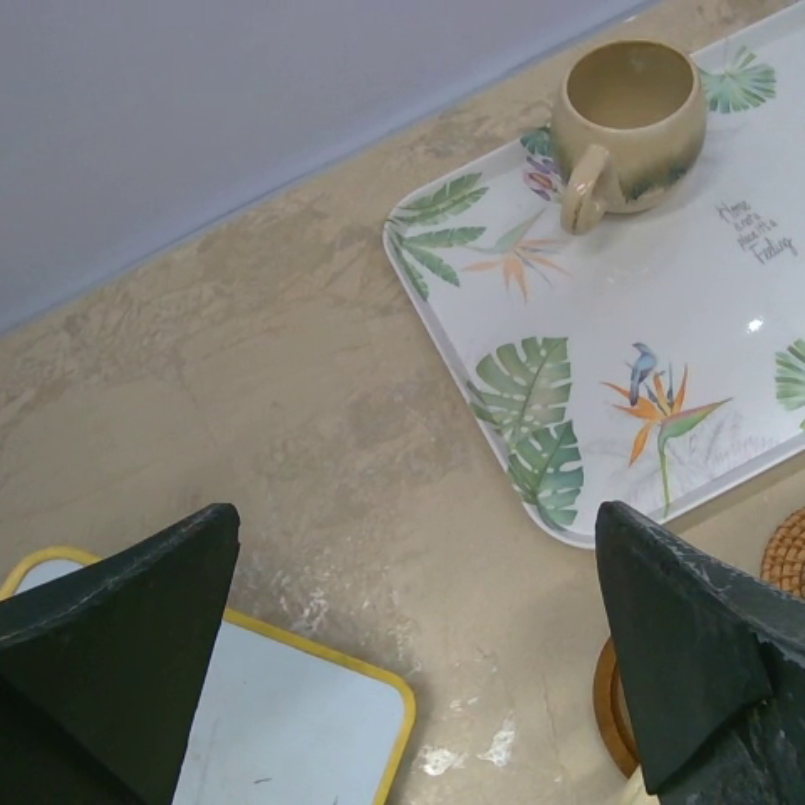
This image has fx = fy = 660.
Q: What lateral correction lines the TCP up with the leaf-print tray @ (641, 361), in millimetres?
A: 135 millimetres right
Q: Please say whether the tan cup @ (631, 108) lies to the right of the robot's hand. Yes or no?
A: yes
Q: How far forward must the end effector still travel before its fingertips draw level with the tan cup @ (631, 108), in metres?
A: 0.380 metres
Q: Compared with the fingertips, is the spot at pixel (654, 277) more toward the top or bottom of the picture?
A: top
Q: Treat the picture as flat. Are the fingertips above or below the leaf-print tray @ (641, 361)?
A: below
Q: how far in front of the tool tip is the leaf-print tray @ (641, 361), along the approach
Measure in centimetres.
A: 23.0 centimetres
